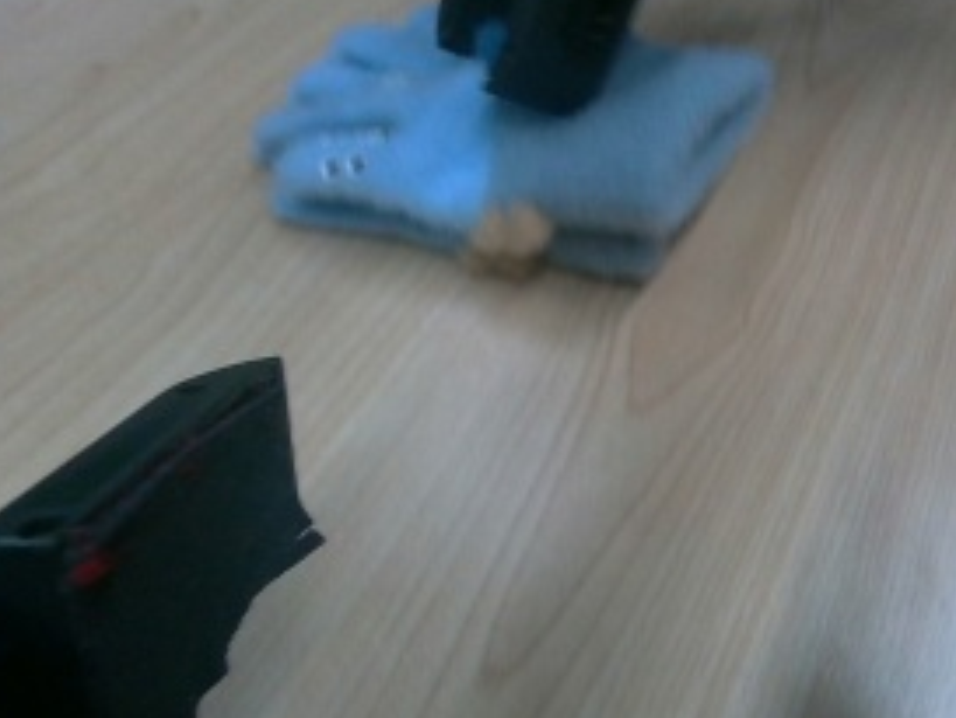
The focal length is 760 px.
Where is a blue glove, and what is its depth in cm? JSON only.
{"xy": [407, 159], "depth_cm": 18.3}
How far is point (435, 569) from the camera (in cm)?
13.6
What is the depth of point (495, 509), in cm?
14.3
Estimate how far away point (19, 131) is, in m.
0.233
